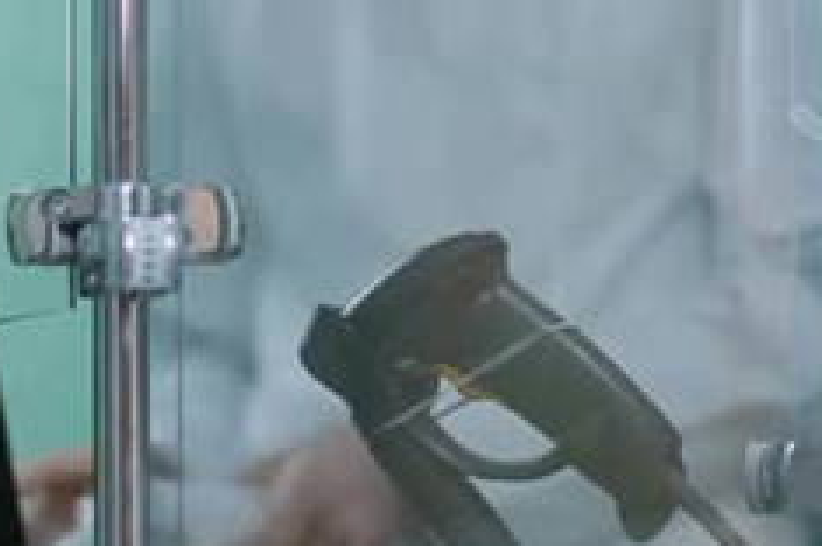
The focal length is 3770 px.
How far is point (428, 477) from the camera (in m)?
1.63
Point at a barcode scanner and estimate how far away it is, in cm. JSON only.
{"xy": [438, 488], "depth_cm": 163.0}
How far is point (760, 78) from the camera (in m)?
1.66
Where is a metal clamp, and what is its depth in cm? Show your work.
Location: (127, 232)
Endpoints: (12, 236), (239, 232)
Size in pixels = √((239 - 12)² + (236 - 232)²) = 227 px
Physical size ≈ 9.3 cm
Depth = focal length · physical size / size in pixels = 3770 · 9.3 / 227 = 154.5 cm
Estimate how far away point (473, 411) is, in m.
1.61
